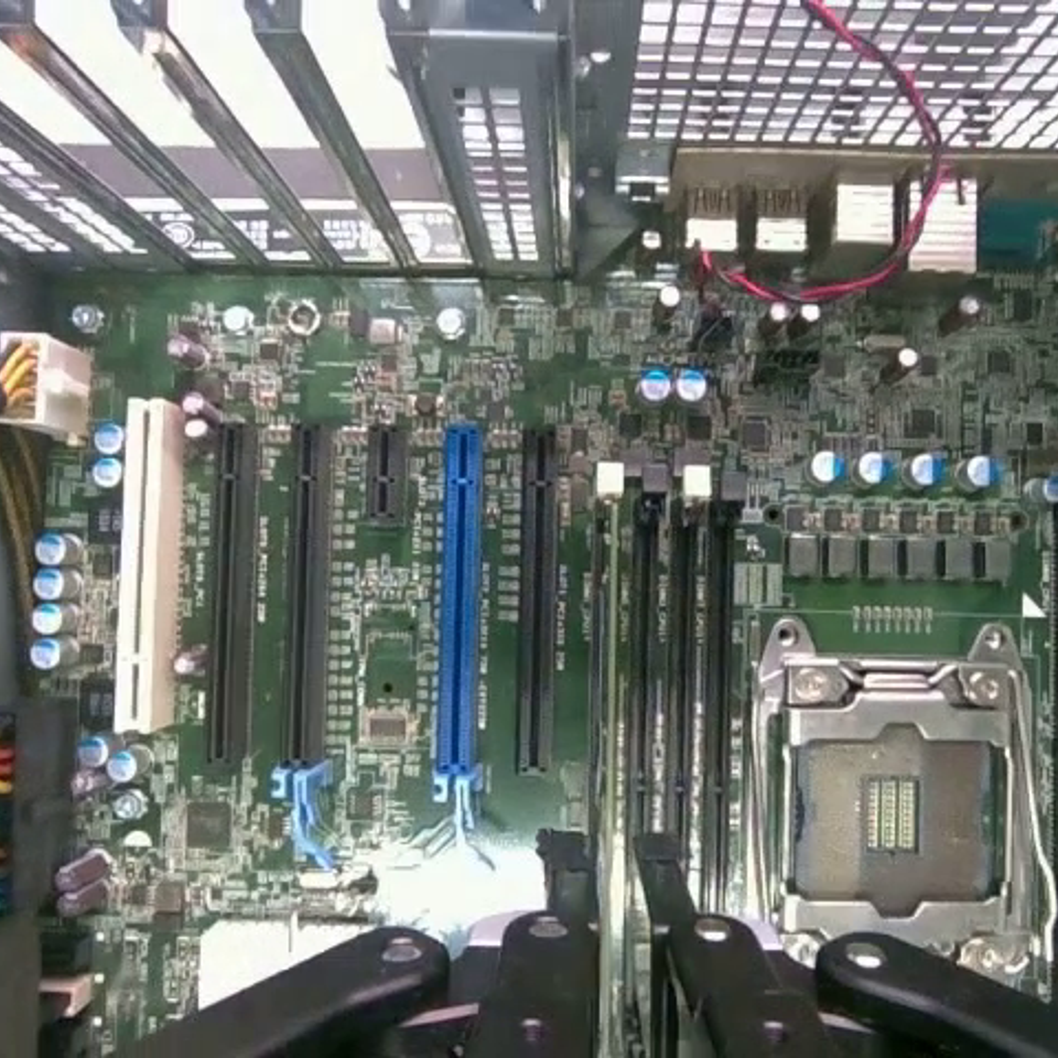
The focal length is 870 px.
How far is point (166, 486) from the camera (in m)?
0.225
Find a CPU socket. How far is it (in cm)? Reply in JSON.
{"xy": [891, 814], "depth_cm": 22.9}
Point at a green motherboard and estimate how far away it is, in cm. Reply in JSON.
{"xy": [891, 567], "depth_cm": 22.8}
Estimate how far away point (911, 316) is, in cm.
23.6
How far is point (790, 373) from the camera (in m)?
0.231
